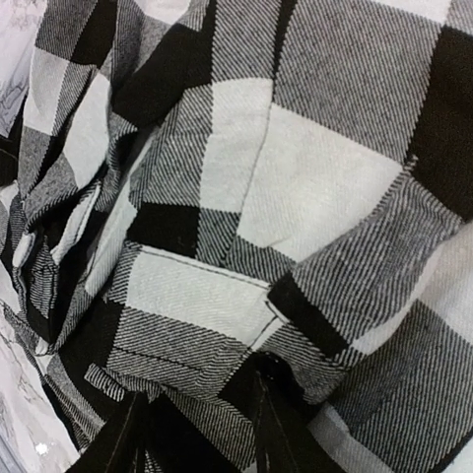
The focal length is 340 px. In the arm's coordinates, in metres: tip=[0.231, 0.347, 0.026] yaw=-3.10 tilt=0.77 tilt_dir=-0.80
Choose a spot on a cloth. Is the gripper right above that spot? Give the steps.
Cloth: pixel (280, 177)
Where the gripper would land: (198, 406)
Offset right in the picture ≈ 0.026 m
Offset up in the picture ≈ 0.065 m
Picture right, in the arm's axes = (cos(yaw), sin(yaw)) = (cos(-3.10), sin(-3.10)) = (-0.999, -0.042)
Picture up, in the arm's axes = (-sin(yaw), cos(yaw)) = (0.042, -0.999)
Move = offset right × picture right + offset up × picture up = 0.026 × (-0.999, -0.042) + 0.065 × (0.042, -0.999) = (-0.023, -0.066) m
Goal = tip + move = (0.231, 0.347) + (-0.023, -0.066) = (0.208, 0.281) m
Length of the move = √((-0.023)² + (-0.066)²) = 0.070 m
Lined up (within 0.02 m)? 0.070 ≥ 0.02, so no
